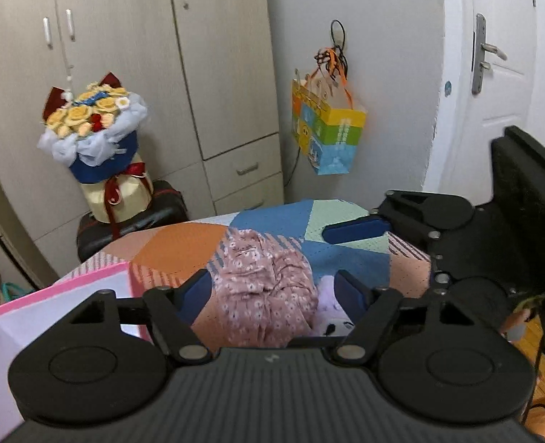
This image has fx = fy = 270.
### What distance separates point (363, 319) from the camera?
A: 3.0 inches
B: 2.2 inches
A: 3.0 inches

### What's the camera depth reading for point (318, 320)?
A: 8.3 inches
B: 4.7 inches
A: 8.3 inches

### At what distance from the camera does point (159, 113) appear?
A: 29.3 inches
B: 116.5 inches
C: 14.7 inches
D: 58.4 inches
A: 29.3 inches

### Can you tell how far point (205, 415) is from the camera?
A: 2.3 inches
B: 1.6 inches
B: 1.6 inches

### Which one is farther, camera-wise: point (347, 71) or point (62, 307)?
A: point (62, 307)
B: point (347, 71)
B: point (347, 71)

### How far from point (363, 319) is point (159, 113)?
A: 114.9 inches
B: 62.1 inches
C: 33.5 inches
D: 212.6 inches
C: 33.5 inches

